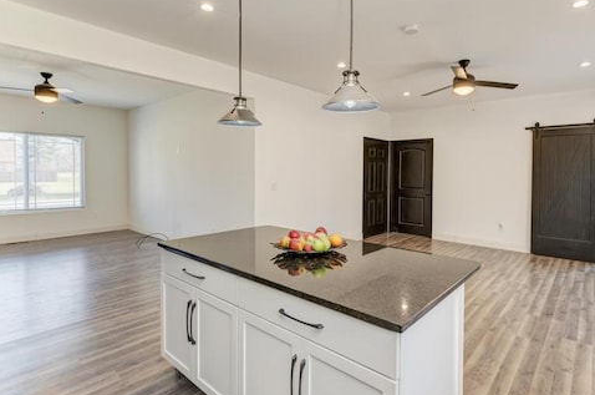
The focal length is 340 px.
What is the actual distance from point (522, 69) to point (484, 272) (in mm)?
2720

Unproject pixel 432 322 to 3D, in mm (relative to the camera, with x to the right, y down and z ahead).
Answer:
(577, 523, 1423)

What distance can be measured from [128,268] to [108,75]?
270 cm

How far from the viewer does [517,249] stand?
18.4ft

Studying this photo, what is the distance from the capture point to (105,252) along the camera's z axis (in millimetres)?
6100

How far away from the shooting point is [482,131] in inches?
231

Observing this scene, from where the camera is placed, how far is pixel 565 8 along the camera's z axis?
7.92 ft

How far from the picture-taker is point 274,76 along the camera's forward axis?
4774mm

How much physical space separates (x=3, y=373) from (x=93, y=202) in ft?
19.1

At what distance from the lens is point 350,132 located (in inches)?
250

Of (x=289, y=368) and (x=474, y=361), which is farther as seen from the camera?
(x=474, y=361)

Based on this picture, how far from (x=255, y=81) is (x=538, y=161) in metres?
4.64

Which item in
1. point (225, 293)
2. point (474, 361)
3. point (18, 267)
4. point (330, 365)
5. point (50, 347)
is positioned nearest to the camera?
point (330, 365)

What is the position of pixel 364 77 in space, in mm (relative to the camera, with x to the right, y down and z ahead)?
(944, -1675, 4601)

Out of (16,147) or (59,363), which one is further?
(16,147)

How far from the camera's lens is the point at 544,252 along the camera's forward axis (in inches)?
206

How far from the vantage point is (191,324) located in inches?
87.0

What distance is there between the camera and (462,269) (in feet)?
5.62

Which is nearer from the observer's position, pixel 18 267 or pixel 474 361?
pixel 474 361

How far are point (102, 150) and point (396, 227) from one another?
6.65 metres

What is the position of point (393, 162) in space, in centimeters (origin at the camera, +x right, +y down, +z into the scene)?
(217, -79, 738)

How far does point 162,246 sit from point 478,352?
2.49 metres

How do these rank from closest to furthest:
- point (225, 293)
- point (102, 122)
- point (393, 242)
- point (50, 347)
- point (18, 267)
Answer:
point (225, 293)
point (50, 347)
point (18, 267)
point (393, 242)
point (102, 122)
